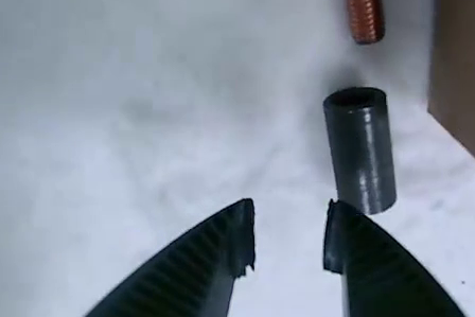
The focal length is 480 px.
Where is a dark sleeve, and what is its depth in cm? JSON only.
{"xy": [359, 158], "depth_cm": 14.4}
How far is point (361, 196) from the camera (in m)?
0.149
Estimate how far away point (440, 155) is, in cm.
16.1
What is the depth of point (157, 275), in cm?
9.9
